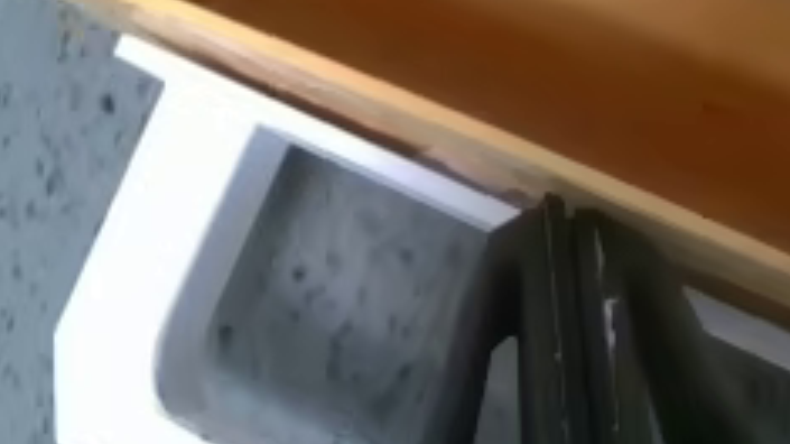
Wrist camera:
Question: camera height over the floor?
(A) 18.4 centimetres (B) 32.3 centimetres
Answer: A

